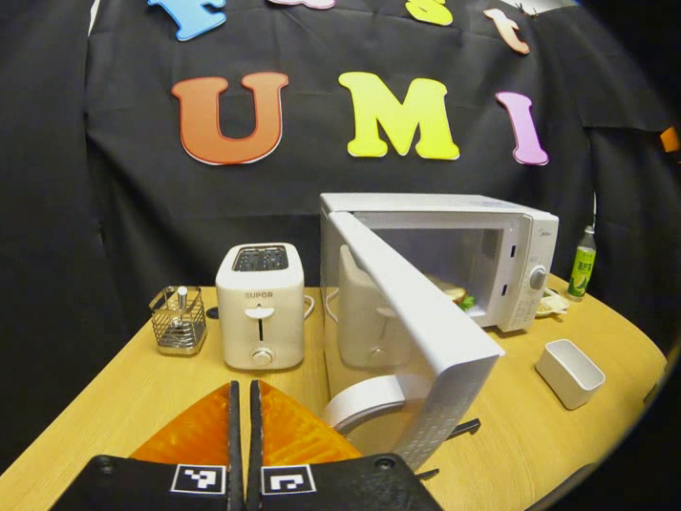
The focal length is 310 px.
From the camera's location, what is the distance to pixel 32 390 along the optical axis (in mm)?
364

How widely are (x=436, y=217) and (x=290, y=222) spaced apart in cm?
42.8

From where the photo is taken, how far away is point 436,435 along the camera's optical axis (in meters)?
0.111

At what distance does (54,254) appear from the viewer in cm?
45.6

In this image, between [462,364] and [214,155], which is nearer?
[462,364]

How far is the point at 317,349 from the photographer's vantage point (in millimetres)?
464

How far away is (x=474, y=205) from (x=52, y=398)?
1.026 metres

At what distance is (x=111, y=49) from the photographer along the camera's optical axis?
0.472m

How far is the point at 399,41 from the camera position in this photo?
0.714 metres

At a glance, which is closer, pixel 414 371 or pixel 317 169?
pixel 414 371

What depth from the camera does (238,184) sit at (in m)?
0.695

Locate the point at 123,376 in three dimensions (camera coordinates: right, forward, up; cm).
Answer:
(-29.3, 32.1, -20.4)

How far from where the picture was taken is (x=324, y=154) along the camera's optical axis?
741mm

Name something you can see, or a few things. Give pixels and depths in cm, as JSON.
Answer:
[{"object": "microwave oven", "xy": [467, 255], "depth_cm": 57.6}, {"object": "microwave door", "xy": [419, 327], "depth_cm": 11.9}, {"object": "counter", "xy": [104, 413], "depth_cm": 24.1}]

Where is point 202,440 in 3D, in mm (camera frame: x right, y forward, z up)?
(-41, 79, -73)

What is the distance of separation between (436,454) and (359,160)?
2.396 ft

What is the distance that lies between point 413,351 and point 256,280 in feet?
0.899

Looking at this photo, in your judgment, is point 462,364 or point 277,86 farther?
point 277,86
